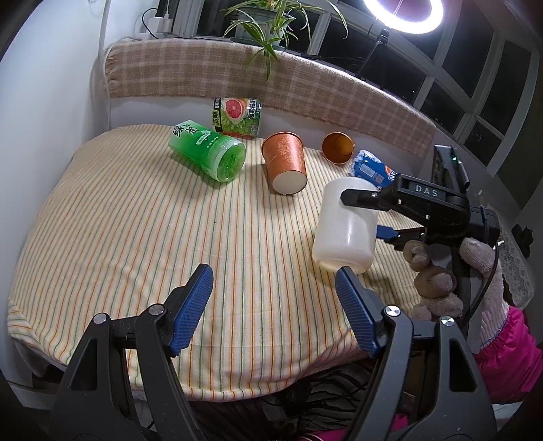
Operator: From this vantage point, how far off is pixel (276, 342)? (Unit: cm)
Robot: The camera is 16.7 cm from pixel (276, 342).
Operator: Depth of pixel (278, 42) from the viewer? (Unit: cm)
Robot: 40.7 cm from the camera.
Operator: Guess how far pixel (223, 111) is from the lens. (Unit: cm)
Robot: 35.8 cm, roughly.
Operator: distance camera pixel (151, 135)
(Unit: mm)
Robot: I'd say 345 mm.
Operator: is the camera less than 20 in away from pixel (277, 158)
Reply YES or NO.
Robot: YES
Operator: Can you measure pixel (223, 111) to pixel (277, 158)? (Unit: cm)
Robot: They're about 16.8 cm apart.
